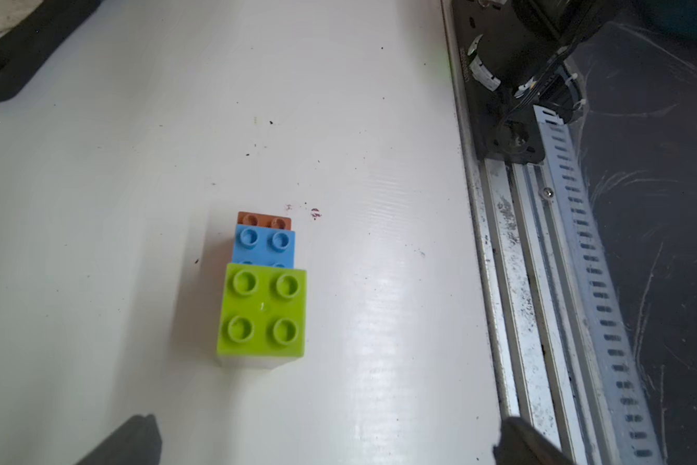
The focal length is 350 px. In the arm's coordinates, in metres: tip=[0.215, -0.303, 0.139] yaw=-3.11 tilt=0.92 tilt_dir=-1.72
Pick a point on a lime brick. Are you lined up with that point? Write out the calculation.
Lime brick: pixel (261, 336)
Where the gripper would land if it went straight down: (278, 420)
Gap right in the picture ≈ -0.018 m
Gap up in the picture ≈ 0.030 m
Picture right, in the arm's axes = (cos(yaw), sin(yaw)) = (cos(-3.11), sin(-3.11)) = (-1.000, -0.032)
Picture up, in the arm's axes = (-sin(yaw), cos(yaw)) = (0.032, -1.000)
Move = gap right × picture right + gap up × picture up = -0.018 × (-1.000, -0.032) + 0.030 × (0.032, -1.000) = (0.019, -0.029) m
Target = tip + move = (0.215, -0.303) + (0.019, -0.029) = (0.234, -0.332) m
Distance to move = √(0.019² + (-0.029)²) = 0.035 m
Lined up (within 0.02 m)? 0.035 ≥ 0.02, so no
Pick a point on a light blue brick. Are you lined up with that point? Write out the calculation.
Light blue brick: pixel (264, 247)
Where the gripper would land if it went straight down: (278, 420)
Gap right in the picture ≈ -0.018 m
Gap up in the picture ≈ 0.081 m
Picture right, in the arm's axes = (cos(yaw), sin(yaw)) = (cos(-3.11), sin(-3.11)) = (-1.000, -0.032)
Picture up, in the arm's axes = (-sin(yaw), cos(yaw)) = (0.032, -1.000)
Move = gap right × picture right + gap up × picture up = -0.018 × (-1.000, -0.032) + 0.081 × (0.032, -1.000) = (0.021, -0.080) m
Target = tip + move = (0.215, -0.303) + (0.021, -0.080) = (0.236, -0.383) m
Distance to move = √(0.021² + (-0.080)²) = 0.083 m
Lined up (within 0.02 m)? 0.083 ≥ 0.02, so no
